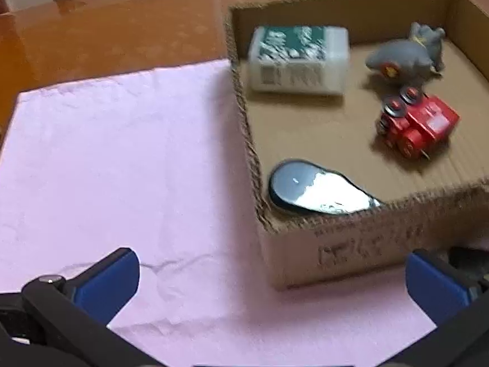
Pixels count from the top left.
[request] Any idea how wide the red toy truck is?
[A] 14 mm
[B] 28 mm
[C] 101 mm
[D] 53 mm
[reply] [D]
